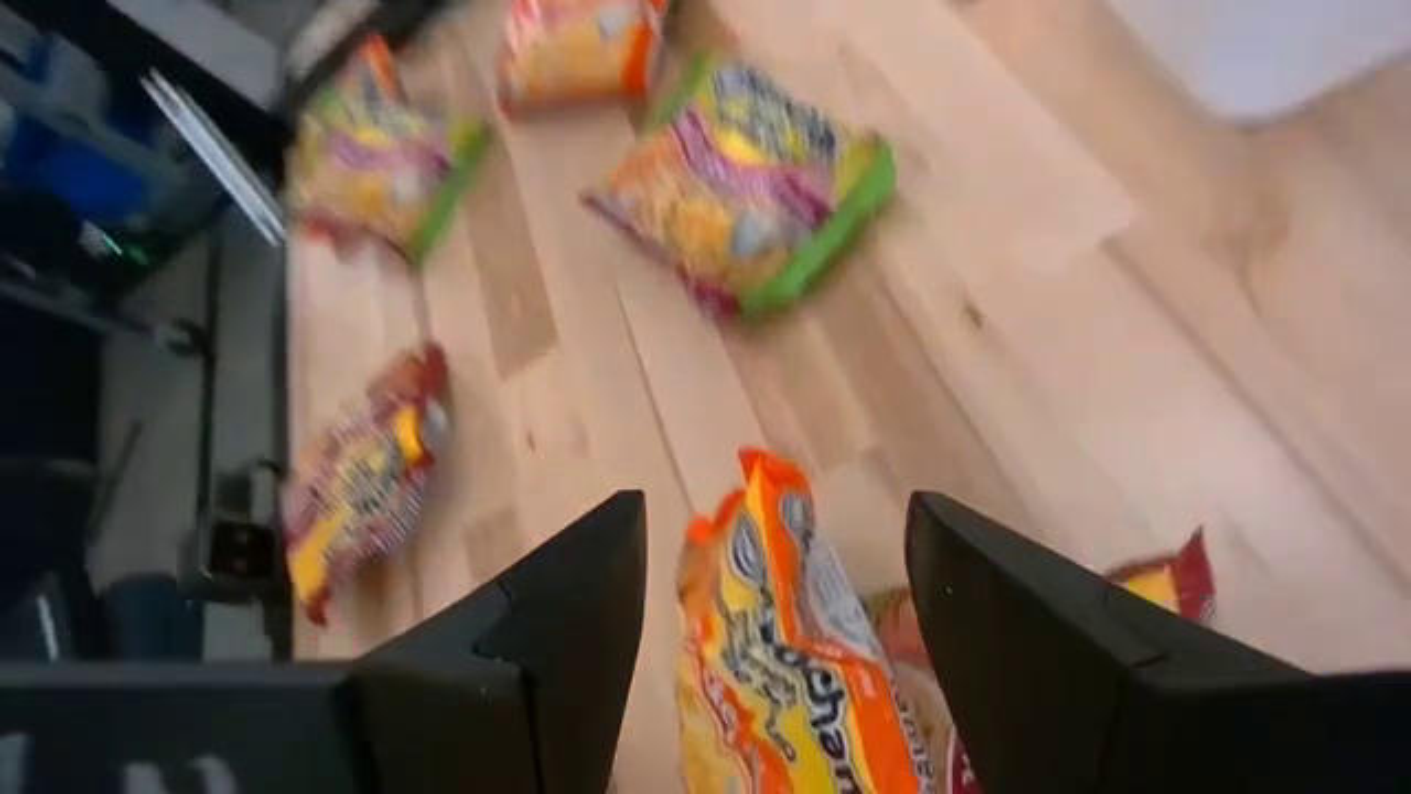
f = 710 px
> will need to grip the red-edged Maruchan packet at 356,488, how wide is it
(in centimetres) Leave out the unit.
12.6
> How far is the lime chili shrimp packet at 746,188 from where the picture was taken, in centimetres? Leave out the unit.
33.8
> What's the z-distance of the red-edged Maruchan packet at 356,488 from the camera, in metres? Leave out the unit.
0.393
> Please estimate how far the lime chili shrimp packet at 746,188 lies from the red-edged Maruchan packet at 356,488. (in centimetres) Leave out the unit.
26.7
